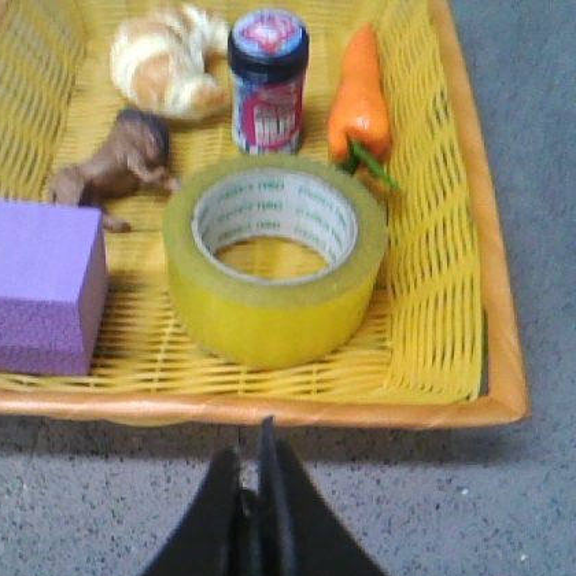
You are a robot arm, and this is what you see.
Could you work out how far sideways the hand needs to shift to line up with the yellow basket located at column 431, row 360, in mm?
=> Right 84 millimetres
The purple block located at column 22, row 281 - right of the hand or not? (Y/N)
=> N
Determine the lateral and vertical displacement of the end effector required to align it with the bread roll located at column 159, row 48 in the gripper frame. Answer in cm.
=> Left 5.9 centimetres, up 7.7 centimetres
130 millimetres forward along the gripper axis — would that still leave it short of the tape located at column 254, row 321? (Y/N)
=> Y
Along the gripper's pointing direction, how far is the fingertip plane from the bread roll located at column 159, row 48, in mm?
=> 368 millimetres
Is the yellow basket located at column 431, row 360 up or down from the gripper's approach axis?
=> Down
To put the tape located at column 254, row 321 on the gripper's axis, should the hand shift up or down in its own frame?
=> Down
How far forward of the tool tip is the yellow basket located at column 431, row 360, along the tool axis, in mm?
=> 191 millimetres
